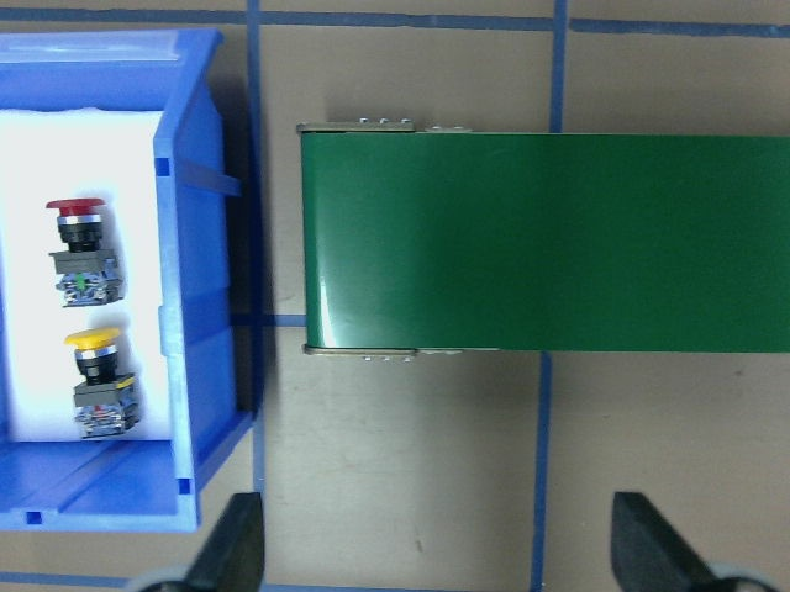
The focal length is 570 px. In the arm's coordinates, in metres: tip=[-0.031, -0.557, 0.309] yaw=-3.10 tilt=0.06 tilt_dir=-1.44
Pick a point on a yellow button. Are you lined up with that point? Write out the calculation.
Yellow button: pixel (94, 338)
Spot straight below the gripper: (418, 346)
Gap right in the picture ≈ -0.237 m
Gap up in the picture ≈ 0.018 m
Picture right, in the arm's axes = (cos(yaw), sin(yaw)) = (cos(-3.10), sin(-3.10)) = (-0.999, -0.042)
Picture up, in the arm's axes = (-sin(yaw), cos(yaw)) = (0.042, -0.999)
Move = gap right * picture right + gap up * picture up = -0.237 * (-0.999, -0.042) + 0.018 * (0.042, -0.999) = (0.238, -0.008) m
Target = tip + move = (-0.031, -0.557) + (0.238, -0.008) = (0.207, -0.565) m
Distance to move = sqrt(0.238^2 + (-0.008)^2) = 0.238 m
Lined up (within 0.02 m)? 0.238 >= 0.02, so no
